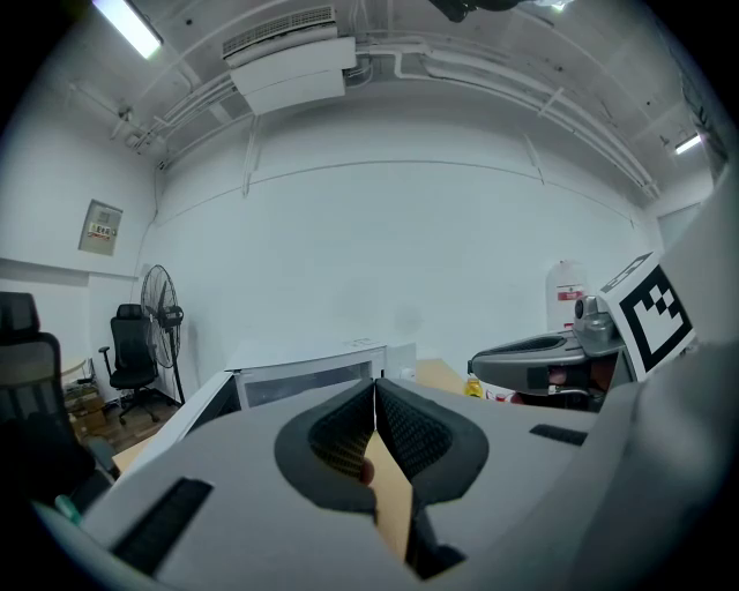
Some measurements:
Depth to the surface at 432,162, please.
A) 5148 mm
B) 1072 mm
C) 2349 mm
B)
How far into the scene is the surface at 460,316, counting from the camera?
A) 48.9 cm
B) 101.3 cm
B)
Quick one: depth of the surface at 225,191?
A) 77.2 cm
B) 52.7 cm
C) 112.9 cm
C)
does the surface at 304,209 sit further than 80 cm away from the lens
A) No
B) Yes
B)
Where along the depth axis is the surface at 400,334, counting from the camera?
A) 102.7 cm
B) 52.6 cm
A)
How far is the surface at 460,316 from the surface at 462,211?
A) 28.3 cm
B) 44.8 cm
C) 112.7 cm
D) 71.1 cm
D)
